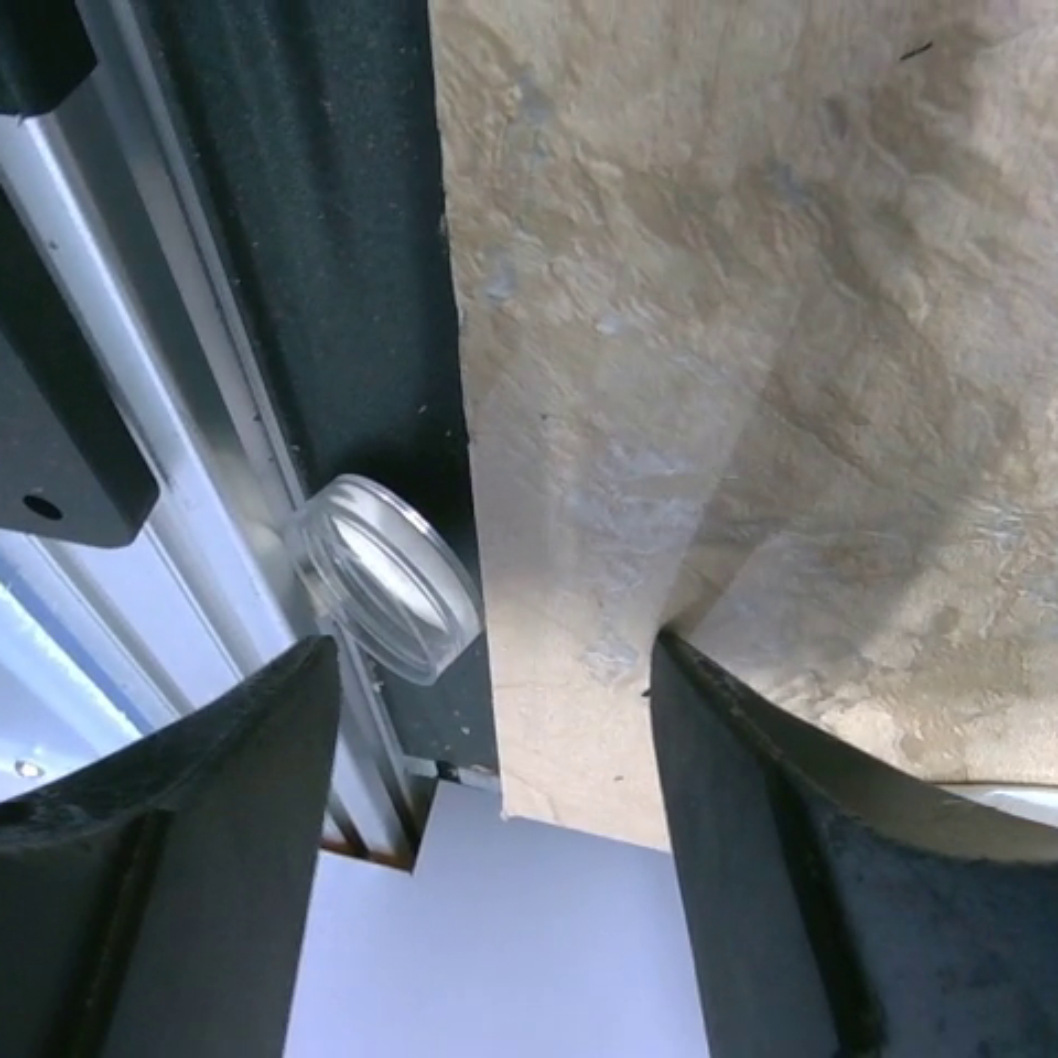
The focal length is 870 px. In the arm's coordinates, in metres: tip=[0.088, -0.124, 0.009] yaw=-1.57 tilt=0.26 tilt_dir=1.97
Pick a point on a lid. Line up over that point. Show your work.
Lid: pixel (378, 567)
Going straight down, the gripper lands at: (501, 614)
Offset right in the picture ≈ -0.024 m
Offset up in the picture ≈ 0.002 m
Picture right, in the arm's axes = (cos(yaw), sin(yaw)) = (cos(-1.57), sin(-1.57)) = (0.001, -1.000)
Picture up, in the arm's axes = (-sin(yaw), cos(yaw)) = (1.000, 0.001)
Move = offset right × picture right + offset up × picture up = -0.024 × (0.001, -1.000) + 0.002 × (1.000, 0.001) = (0.002, 0.024) m
Target = tip + move = (0.088, -0.124) + (0.002, 0.024) = (0.090, -0.100) m
Length of the move = √(0.002² + 0.024²) = 0.024 m
Already lined up (within 0.02 m)? 0.024 ≥ 0.02, so no
